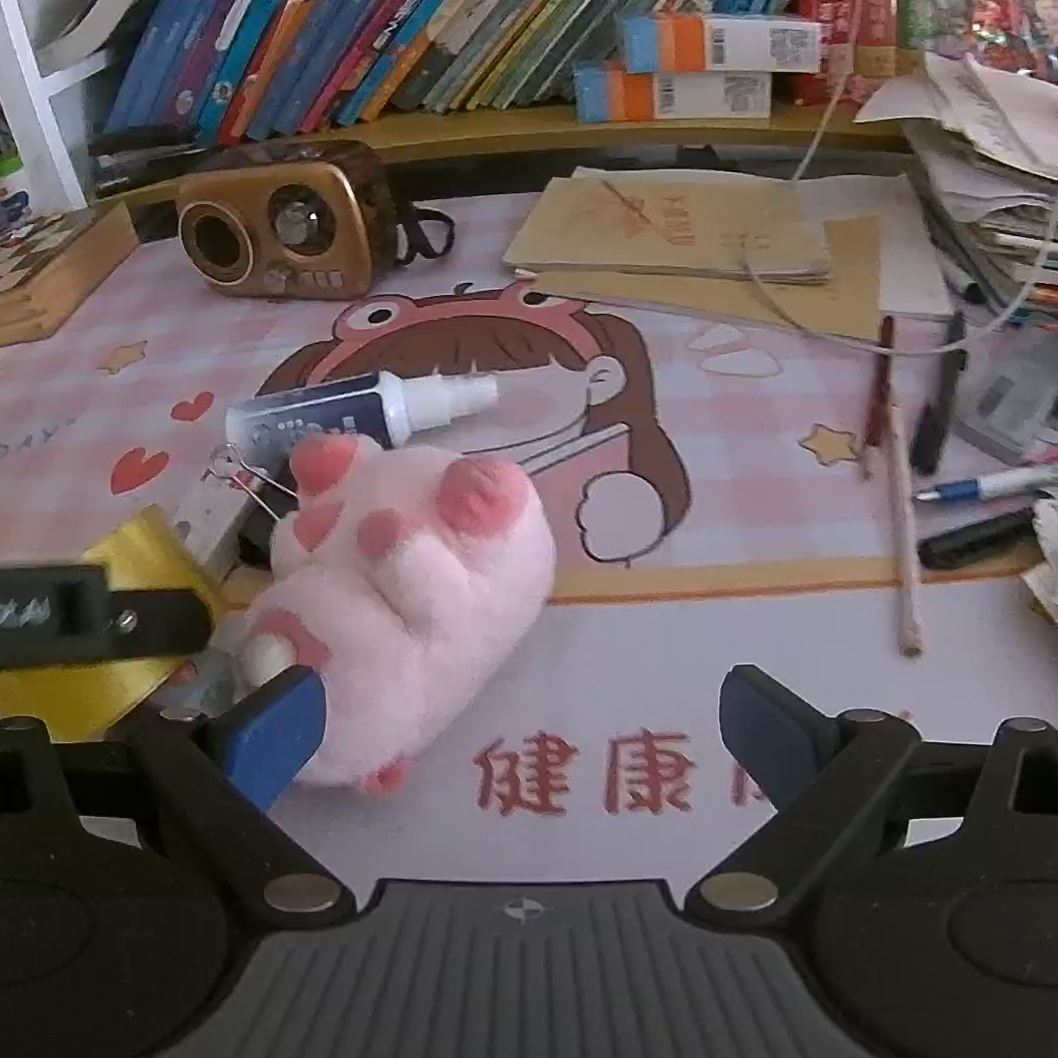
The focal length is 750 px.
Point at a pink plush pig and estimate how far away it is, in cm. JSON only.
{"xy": [410, 563], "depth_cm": 18.0}
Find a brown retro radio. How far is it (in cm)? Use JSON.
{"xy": [311, 221], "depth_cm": 37.5}
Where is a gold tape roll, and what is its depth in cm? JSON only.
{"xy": [79, 702], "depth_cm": 17.0}
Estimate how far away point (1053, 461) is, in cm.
25.2
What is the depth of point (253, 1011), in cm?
4.1
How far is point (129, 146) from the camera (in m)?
0.547
